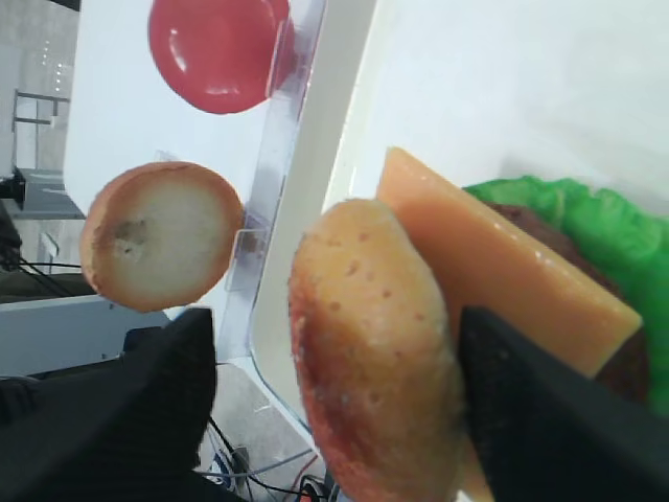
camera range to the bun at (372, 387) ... 4.2 in.
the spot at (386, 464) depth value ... 4.2 in.
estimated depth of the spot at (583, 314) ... 5.2 in.
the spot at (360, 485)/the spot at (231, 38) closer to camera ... The spot at (360, 485).
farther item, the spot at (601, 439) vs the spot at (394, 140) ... The spot at (394, 140).
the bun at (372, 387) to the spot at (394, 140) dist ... 6.5 in.
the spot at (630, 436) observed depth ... 2.6 in.
